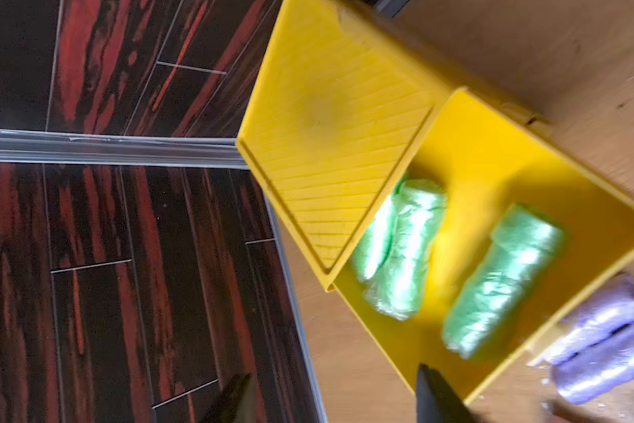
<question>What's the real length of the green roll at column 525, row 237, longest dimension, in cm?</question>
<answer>Around 10.9 centimeters, longest side.</answer>
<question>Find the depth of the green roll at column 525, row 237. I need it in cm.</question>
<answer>Estimated at 21.7 centimeters.</answer>
